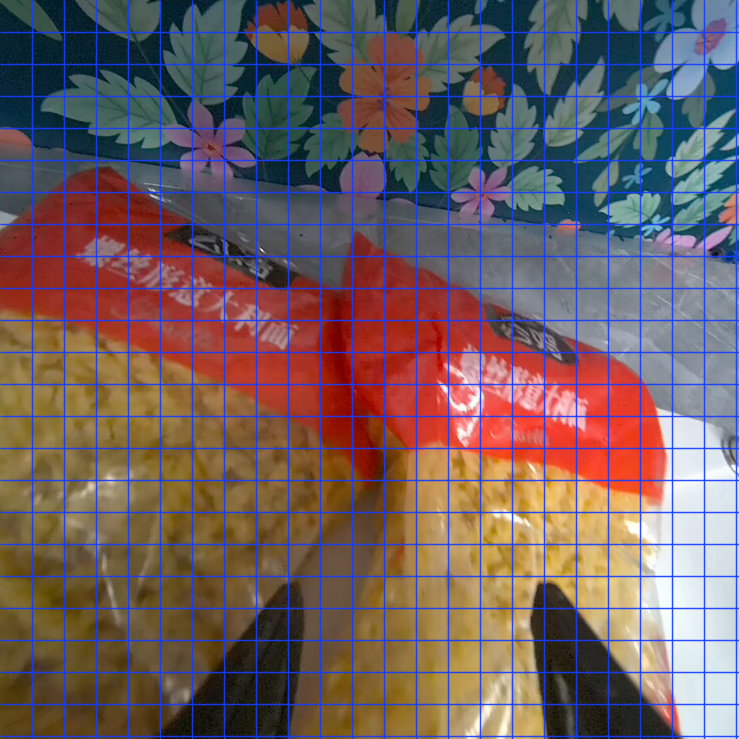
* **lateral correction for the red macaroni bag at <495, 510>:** right
